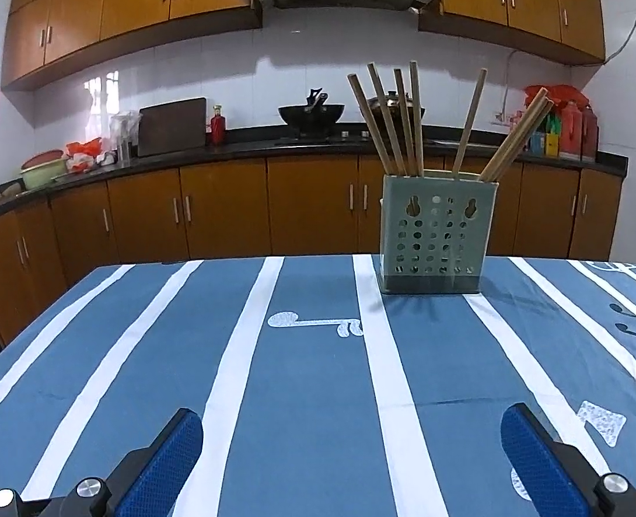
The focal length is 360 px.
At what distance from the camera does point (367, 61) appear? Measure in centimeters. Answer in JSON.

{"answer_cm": 183.0}

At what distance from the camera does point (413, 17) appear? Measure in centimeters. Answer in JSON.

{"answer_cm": 173.6}

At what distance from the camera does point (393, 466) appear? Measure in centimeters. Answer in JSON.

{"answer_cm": 19.5}

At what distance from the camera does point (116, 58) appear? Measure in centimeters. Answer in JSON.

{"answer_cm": 172.9}

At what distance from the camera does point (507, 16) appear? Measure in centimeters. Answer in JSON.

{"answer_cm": 139.7}

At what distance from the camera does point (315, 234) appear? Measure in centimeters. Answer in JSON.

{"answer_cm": 157.4}

